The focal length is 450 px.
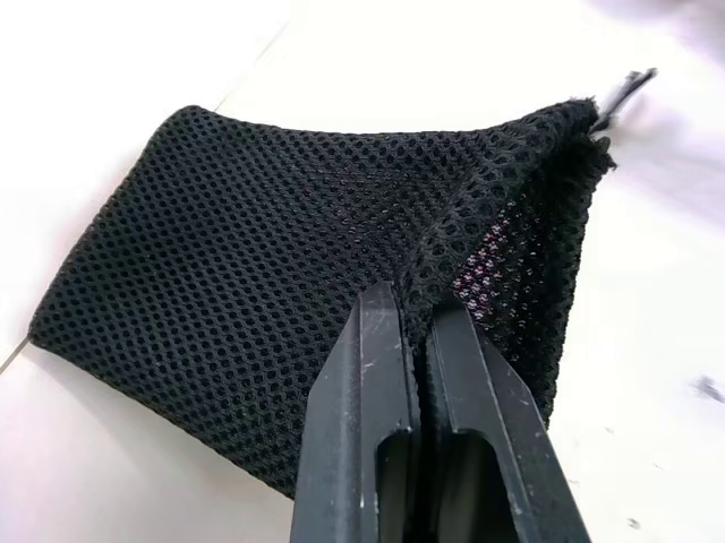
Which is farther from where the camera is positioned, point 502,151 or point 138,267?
point 138,267

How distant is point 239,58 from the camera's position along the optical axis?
0.200m

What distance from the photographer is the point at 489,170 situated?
0.263ft

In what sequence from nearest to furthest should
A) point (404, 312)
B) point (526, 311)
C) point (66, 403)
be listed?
point (404, 312)
point (526, 311)
point (66, 403)

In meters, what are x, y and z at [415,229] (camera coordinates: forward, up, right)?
(0.111, 0.011, 0.013)

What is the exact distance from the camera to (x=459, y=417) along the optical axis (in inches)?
2.21

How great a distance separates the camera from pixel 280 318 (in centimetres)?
11.1

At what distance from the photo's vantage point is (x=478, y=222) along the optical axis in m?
0.076

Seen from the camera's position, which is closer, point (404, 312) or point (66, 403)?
point (404, 312)

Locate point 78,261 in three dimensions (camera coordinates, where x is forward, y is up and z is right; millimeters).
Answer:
(134, 3, -86)

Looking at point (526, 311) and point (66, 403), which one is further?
point (66, 403)

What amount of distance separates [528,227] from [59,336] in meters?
0.133

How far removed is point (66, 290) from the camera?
131mm

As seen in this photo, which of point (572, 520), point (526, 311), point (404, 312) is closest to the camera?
point (572, 520)

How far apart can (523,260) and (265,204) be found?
71 mm

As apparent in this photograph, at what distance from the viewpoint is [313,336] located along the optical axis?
0.107 meters

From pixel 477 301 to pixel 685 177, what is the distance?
0.151 m

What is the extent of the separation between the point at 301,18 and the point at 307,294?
0.163 meters

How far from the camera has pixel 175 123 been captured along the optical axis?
166 mm

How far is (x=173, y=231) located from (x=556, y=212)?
0.102 meters

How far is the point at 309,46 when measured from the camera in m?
0.206

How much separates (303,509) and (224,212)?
0.095 meters

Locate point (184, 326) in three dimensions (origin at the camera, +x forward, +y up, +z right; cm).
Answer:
(11.5, -1.4, -4.6)
